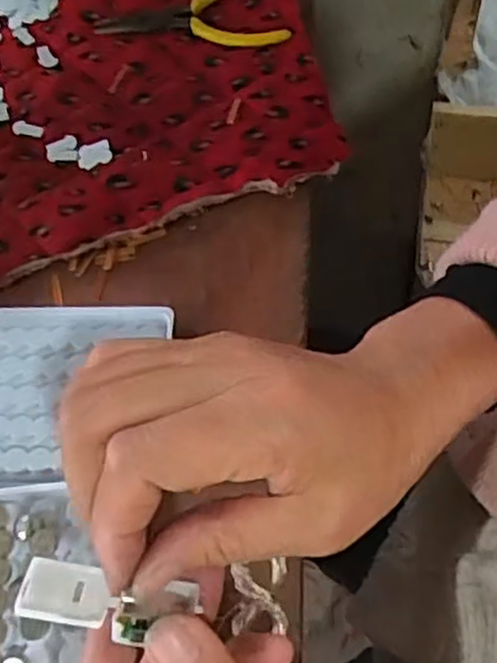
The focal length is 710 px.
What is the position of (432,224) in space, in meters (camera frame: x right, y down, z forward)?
(0.322, -0.186, 1.200)

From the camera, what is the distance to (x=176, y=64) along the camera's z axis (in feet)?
1.477

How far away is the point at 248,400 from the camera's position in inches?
8.40

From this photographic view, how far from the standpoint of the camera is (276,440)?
21.0 centimetres

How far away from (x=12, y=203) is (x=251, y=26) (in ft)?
0.611

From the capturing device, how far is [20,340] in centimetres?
38.4

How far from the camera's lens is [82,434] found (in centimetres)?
21.7

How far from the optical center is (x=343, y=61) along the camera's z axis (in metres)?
0.609

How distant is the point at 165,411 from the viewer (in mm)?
219

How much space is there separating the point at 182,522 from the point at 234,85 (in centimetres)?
29.7

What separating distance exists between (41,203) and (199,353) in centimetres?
21.4

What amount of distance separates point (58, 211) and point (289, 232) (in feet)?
0.421

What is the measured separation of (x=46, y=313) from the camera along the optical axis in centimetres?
38.4

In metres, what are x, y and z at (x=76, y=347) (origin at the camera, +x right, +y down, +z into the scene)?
(-0.087, 0.008, 0.378)

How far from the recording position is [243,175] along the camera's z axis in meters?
0.407

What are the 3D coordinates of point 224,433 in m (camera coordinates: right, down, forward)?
(-0.006, 0.030, 0.209)
